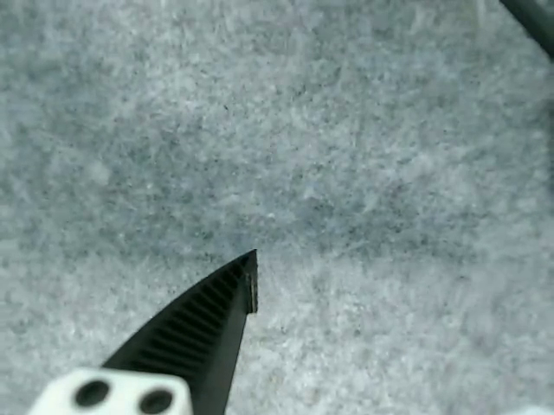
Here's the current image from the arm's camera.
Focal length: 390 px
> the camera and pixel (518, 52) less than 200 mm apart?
yes
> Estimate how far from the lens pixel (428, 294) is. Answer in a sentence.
Pixel (428, 294) lies at roughly 123 mm from the camera.
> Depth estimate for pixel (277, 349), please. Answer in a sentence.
The depth of pixel (277, 349) is 131 mm.
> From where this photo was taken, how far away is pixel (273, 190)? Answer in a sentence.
The distance from the camera to pixel (273, 190) is 118 mm.
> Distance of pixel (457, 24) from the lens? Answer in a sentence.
Pixel (457, 24) has a depth from the camera of 104 mm.
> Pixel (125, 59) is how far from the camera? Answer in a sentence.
Pixel (125, 59) is at a depth of 111 mm.
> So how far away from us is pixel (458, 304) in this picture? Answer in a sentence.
Along the camera's viewing axis, pixel (458, 304) is 124 mm out.
